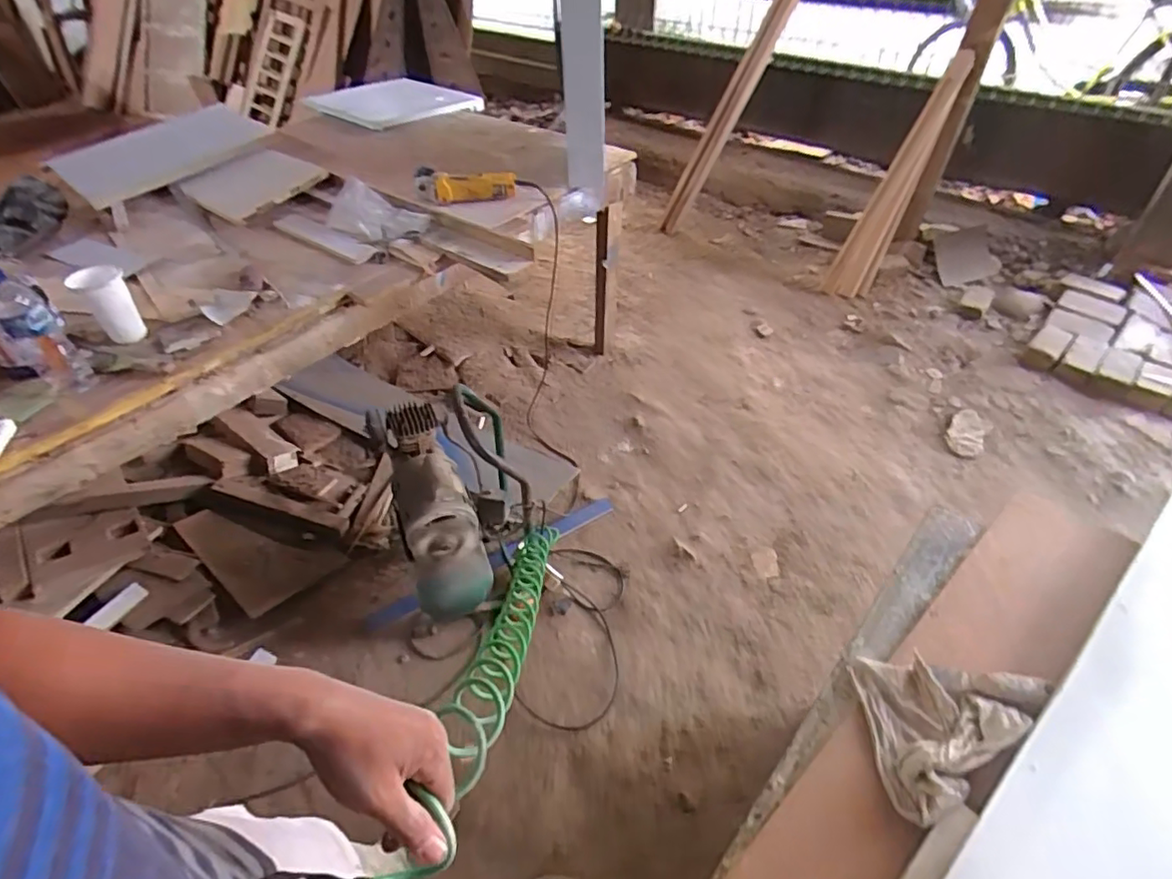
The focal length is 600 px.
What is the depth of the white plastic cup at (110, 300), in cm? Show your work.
Edges: (82, 268), (143, 339)
Physical size ~ 17.4 cm
Size in pixels = sqrt((143 - 82)**2 + (339 - 268)**2) = 94 px
Distance from the camera = focal length * physical size / size in pixels = 600 * 17.4 / 94 = 111.1 cm
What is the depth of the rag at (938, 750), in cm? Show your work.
Edges: (854, 691), (1052, 691)
Physical size ~ 23.2 cm
Size in pixels = 1052 - 854 = 198 px
Distance from the camera = focal length * physical size / size in pixels = 600 * 23.2 / 198 = 70.3 cm
